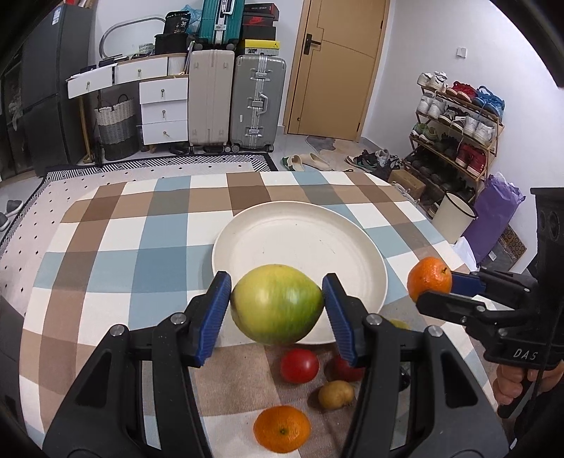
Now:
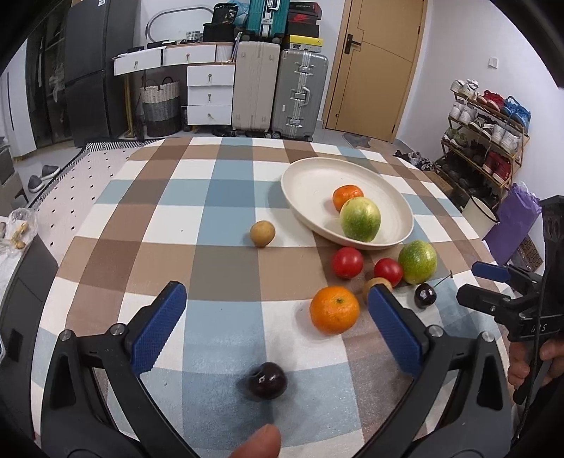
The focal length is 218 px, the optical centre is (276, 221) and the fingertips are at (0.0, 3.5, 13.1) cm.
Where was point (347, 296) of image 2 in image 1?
[293, 422]
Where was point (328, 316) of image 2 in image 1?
[270, 445]
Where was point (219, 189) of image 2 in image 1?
[148, 262]
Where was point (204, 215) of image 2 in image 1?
[131, 306]
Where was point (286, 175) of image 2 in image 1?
[222, 238]
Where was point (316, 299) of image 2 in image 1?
[257, 427]
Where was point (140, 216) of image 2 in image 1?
[71, 310]
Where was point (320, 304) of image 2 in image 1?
[261, 434]
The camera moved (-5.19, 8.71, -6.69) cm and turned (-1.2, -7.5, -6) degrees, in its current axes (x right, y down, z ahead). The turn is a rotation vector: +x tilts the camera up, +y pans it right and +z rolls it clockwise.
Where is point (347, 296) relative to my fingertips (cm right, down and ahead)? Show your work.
Match in image 1: (293, 422)
Lens distortion: too large to triangulate
Estimated depth ≈ 17.8 cm
Right of the camera ≈ 6.3 cm
Down from the camera ≈ 6.7 cm
Offset = (right, down, depth) − fingertips = (6.3, 6.7, 17.8) − (0.0, 3.5, 13.1) = (6.3, 3.2, 4.7) cm
If I closed now, would that point be between the fingertips? no
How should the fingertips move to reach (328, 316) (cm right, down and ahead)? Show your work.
Match in image 1: (270, 445)
Lens distortion: too large to triangulate
Estimated depth ≈ 16.8 cm
Right of the camera ≈ 4.4 cm
Down from the camera ≈ 8.1 cm
Offset = (right, down, depth) − fingertips = (4.4, 8.1, 16.8) − (0.0, 3.5, 13.1) = (4.4, 4.6, 3.7) cm
If I closed now, would that point be between the fingertips? no
